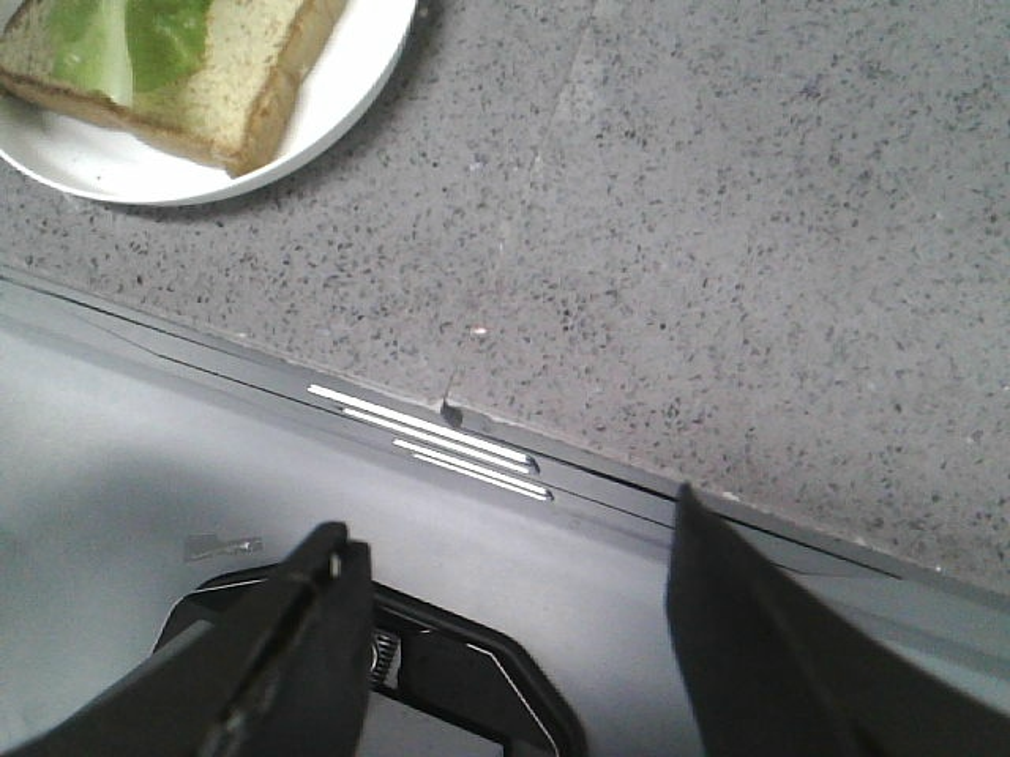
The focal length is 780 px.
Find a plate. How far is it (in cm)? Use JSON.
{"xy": [82, 158], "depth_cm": 29.2}
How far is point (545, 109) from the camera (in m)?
0.281
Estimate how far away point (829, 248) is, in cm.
25.7
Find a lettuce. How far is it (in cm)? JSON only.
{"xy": [120, 48], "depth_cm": 25.4}
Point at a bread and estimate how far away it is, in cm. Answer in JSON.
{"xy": [223, 117], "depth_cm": 26.8}
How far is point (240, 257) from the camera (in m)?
0.278
